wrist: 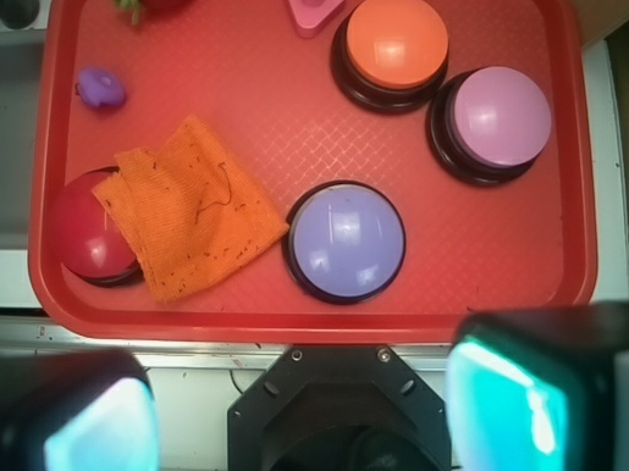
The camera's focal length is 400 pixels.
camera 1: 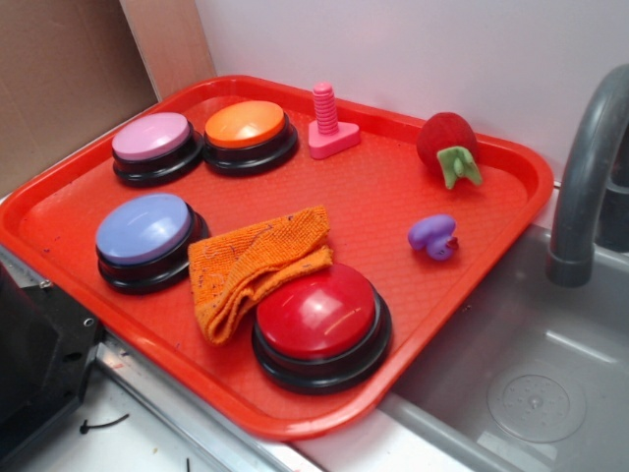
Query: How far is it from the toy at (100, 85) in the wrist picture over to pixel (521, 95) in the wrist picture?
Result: 0.291 m.
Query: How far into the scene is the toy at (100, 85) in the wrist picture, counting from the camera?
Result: 0.274 m.
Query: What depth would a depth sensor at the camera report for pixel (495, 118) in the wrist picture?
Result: 0.267 m.
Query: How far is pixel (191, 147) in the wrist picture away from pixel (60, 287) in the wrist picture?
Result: 0.139 m.
